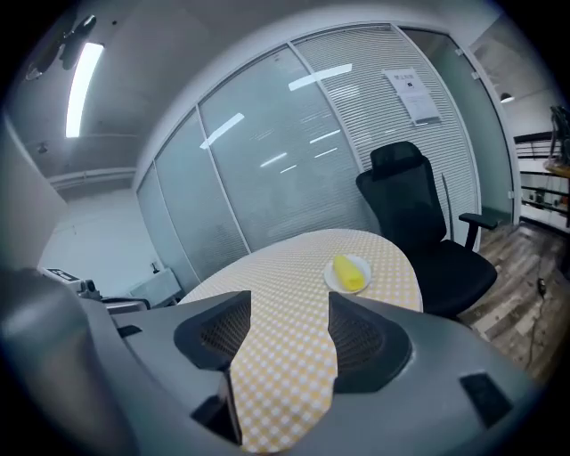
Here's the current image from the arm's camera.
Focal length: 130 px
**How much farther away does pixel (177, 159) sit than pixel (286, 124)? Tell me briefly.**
35.2 cm behind.

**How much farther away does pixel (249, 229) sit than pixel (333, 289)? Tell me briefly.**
87.4 cm behind.

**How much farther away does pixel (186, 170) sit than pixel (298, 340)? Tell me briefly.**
99.0 cm behind.

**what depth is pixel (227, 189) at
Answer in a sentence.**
I'd say 113.0 cm.

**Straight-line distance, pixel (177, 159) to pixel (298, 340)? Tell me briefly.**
~188.6 cm

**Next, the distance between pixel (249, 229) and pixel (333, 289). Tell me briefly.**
Straight line: 98.6 cm.

